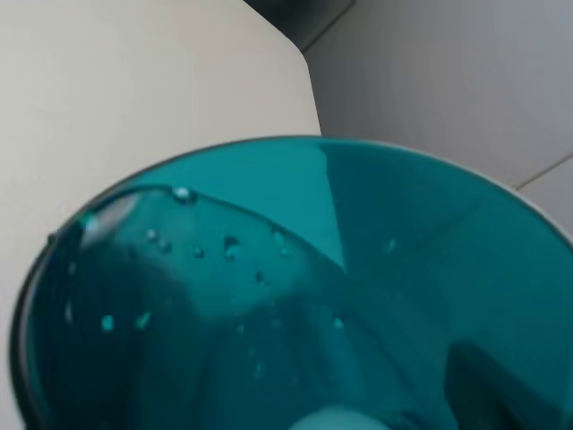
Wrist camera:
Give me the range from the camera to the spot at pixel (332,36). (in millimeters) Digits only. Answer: 592
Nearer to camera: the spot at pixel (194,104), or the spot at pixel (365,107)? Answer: spot at pixel (194,104)
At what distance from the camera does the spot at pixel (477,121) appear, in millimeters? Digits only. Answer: 475
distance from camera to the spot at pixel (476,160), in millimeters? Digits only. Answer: 472
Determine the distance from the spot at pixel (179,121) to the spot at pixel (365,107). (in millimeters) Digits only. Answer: 259
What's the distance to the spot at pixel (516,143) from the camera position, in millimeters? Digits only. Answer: 447
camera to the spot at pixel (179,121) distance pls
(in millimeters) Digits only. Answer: 358
